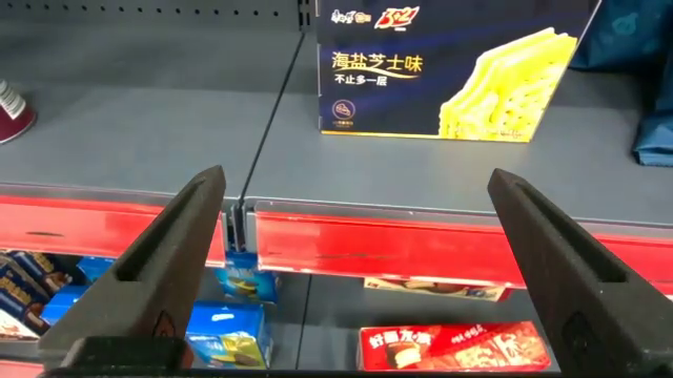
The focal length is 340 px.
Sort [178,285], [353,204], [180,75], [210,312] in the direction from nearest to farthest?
[178,285] → [353,204] → [180,75] → [210,312]

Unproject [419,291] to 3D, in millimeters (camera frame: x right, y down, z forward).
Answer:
(148, 189, 629)

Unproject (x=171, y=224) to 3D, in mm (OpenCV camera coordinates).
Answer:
(-44, 10, 91)

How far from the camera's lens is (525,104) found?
0.803ft

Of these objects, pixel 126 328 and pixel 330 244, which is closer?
pixel 126 328

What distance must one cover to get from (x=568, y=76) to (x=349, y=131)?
245 millimetres

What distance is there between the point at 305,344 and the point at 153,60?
467mm

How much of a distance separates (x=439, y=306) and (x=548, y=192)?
1.428 feet

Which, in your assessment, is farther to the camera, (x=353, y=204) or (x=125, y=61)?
(x=125, y=61)

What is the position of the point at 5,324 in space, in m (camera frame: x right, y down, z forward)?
(-0.518, 0.213, 0.530)

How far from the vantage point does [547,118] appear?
29.3 centimetres

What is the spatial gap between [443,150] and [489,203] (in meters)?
0.058

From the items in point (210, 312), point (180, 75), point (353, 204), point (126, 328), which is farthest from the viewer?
point (210, 312)

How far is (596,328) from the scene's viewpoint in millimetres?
72

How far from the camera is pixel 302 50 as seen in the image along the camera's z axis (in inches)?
15.52

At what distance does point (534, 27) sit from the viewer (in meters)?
0.210

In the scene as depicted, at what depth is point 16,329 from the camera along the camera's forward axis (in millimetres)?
538

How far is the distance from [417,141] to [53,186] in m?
0.260

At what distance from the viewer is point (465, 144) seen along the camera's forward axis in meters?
0.268

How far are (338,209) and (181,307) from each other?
0.460ft

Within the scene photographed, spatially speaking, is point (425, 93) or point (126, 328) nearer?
point (126, 328)

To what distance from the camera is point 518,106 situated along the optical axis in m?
0.246

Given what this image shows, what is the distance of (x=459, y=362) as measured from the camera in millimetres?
443
